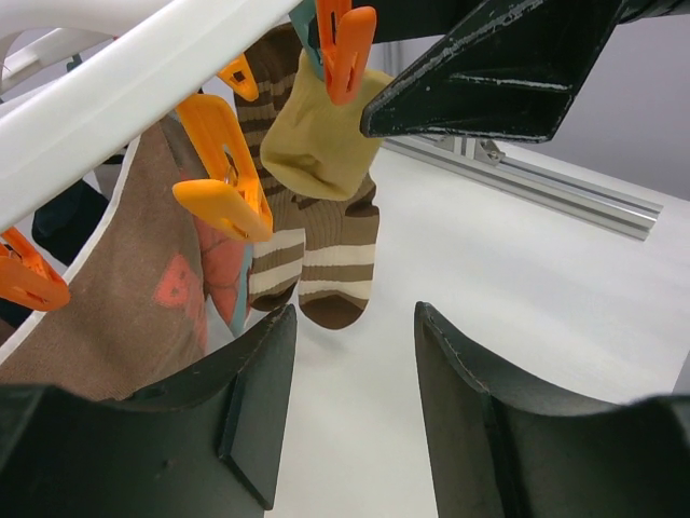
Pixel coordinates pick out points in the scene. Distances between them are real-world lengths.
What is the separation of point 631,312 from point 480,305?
0.599 feet

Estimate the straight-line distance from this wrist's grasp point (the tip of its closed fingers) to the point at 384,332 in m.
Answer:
0.39

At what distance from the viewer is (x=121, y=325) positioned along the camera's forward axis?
28.9 centimetres

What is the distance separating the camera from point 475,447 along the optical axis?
0.07 m

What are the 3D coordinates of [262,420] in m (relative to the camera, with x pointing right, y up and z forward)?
(-0.020, -0.037, 0.098)

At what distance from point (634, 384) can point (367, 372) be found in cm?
29.5

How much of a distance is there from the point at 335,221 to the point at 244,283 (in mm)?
111

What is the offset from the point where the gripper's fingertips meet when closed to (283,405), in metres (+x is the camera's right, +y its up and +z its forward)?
(-0.021, -0.023, -0.027)

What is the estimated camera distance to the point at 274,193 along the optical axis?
38.7 centimetres

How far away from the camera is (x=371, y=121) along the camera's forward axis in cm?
15.9

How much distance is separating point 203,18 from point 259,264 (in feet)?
1.13

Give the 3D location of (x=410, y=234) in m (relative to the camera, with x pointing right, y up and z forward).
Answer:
(0.092, 0.038, 0.650)

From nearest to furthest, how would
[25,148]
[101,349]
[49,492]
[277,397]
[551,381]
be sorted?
[49,492]
[25,148]
[277,397]
[101,349]
[551,381]

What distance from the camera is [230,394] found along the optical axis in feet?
0.25

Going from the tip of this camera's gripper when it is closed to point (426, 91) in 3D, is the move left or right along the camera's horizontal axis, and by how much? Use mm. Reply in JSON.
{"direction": "right", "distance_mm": 27}

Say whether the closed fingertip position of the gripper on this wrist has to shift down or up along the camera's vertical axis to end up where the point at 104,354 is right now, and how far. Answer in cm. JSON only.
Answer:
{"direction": "down", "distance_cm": 4.2}

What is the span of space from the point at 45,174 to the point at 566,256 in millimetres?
623

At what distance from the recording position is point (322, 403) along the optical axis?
0.48 meters

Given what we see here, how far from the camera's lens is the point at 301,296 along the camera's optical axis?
1.539 ft

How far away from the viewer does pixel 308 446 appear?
446mm

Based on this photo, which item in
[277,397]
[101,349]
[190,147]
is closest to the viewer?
[277,397]

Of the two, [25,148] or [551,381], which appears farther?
[551,381]

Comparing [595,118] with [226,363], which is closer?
[226,363]

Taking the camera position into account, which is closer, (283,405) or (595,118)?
(283,405)

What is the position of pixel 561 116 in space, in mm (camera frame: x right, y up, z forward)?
(83, 56, 164)

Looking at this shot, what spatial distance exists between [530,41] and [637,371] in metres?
0.45

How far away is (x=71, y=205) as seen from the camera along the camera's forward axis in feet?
1.11
